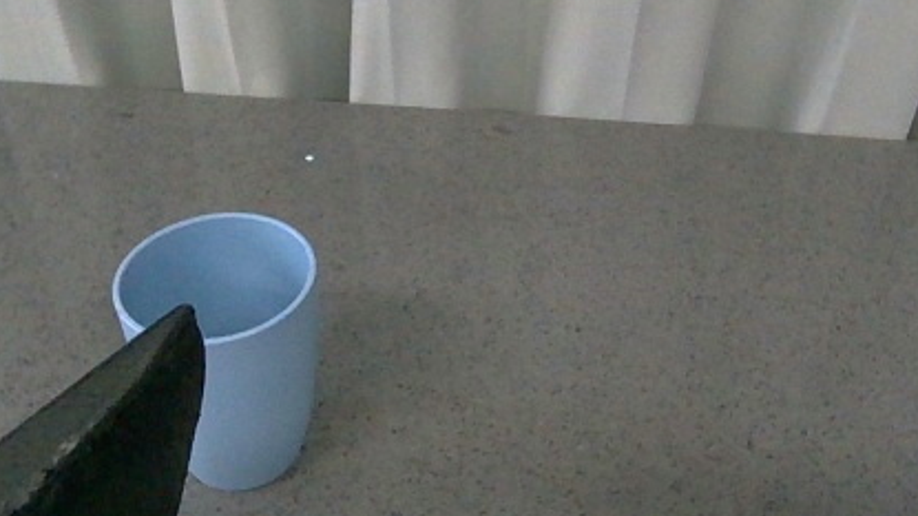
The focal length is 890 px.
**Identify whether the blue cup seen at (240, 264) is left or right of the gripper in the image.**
left

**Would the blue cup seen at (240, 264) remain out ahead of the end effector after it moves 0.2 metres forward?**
yep

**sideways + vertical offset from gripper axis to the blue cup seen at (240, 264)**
0.117 metres left and 0.171 metres down

